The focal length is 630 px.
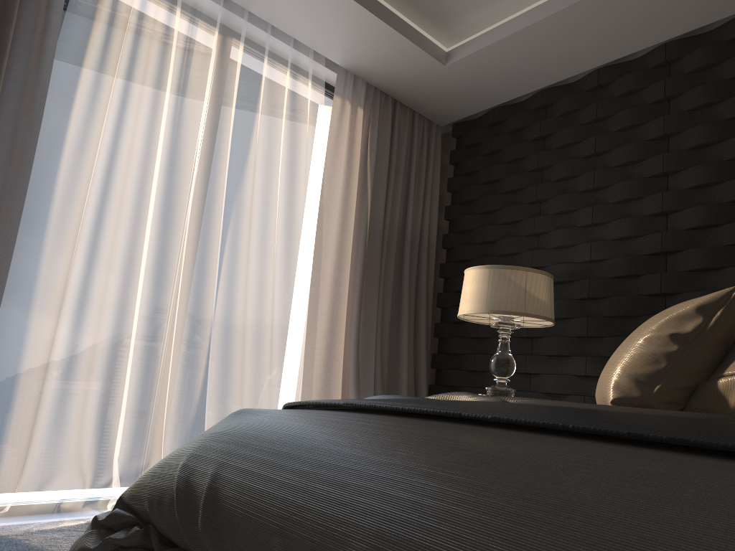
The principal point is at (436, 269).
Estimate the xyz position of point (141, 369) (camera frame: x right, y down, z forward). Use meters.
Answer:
(-1.32, 0.45, 2.82)

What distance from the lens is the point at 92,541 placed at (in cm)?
136

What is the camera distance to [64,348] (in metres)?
2.60

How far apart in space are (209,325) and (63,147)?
0.98 m

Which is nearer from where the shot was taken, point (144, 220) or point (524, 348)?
point (144, 220)

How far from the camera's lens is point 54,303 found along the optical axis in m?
2.51

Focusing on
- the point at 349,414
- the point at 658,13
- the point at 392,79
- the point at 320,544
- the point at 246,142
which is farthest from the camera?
the point at 392,79

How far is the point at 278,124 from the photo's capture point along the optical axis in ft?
11.2

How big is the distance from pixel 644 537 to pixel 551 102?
3.42 m

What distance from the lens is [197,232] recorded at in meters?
3.07

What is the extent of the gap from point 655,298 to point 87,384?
254cm

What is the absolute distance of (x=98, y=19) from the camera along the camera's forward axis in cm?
275

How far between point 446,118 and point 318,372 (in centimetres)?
195

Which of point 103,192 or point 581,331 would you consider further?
point 581,331

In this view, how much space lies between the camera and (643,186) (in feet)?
10.4

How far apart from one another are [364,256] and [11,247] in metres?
1.79

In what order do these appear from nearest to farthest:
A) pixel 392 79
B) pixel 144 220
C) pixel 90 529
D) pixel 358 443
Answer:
pixel 358 443 < pixel 90 529 < pixel 144 220 < pixel 392 79

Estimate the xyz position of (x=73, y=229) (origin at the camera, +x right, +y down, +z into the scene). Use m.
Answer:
(-1.48, -0.16, 2.57)

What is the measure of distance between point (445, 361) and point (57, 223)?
2290 mm

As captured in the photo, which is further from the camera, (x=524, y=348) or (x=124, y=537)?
(x=524, y=348)

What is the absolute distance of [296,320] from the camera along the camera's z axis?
3.45 m

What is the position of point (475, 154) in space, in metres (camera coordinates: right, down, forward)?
(0.26, -0.76, 4.21)

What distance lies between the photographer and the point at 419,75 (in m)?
3.79
